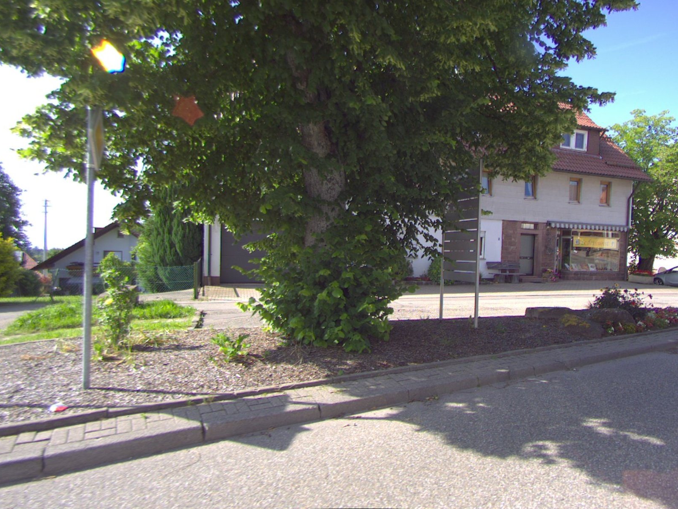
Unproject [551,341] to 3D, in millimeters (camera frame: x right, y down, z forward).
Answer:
(3292, 1288, 6257)

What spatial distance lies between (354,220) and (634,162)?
25604mm

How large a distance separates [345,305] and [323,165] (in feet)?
6.38

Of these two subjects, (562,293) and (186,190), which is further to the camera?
(562,293)

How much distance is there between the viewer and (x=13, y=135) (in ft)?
16.1

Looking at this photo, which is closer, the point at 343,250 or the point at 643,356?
the point at 343,250

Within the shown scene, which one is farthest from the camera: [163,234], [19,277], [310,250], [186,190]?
[163,234]

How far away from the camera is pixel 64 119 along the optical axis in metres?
4.31

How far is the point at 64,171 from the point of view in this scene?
17.1ft

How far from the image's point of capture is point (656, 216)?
73.8 ft

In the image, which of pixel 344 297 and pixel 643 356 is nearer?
pixel 344 297

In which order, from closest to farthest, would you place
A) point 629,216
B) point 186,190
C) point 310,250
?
point 310,250
point 186,190
point 629,216

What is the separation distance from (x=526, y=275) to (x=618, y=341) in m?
14.2

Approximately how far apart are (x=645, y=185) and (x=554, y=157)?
875 inches

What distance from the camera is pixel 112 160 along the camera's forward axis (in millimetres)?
5555

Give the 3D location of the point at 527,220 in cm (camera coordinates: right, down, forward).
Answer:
(956, -165, 2060)

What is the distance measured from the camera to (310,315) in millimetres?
5733

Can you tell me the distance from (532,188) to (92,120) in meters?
20.6

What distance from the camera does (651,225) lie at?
26328 mm

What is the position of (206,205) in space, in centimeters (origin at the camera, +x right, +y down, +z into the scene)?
(-179, -64, 578)

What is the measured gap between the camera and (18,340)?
7.00m

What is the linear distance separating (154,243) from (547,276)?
701 inches

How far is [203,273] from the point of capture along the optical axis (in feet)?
52.6
